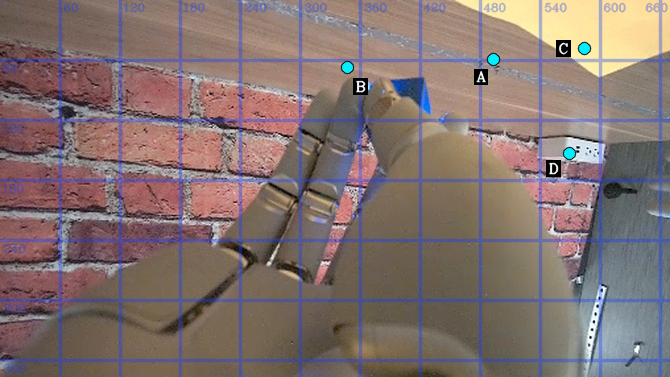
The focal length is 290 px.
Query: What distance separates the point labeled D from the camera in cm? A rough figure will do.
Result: 62
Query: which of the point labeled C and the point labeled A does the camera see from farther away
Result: point labeled A
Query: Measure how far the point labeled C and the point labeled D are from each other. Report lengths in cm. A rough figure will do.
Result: 50
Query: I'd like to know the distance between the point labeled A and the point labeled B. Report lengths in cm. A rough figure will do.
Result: 17
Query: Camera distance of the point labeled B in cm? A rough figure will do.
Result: 38
